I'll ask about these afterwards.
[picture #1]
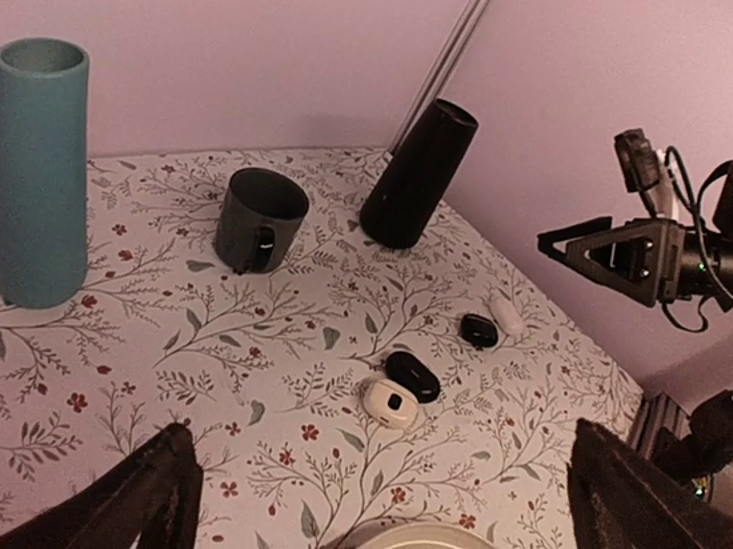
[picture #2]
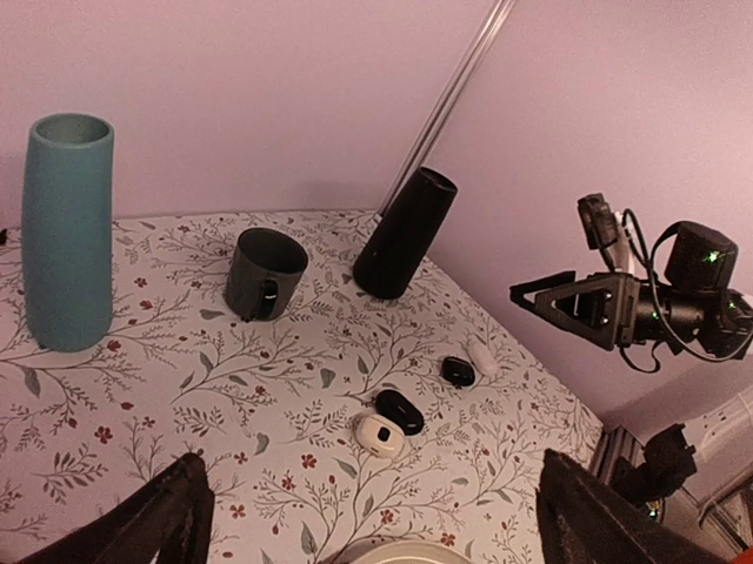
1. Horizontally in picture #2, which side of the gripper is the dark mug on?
left
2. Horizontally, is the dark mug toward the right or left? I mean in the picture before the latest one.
left
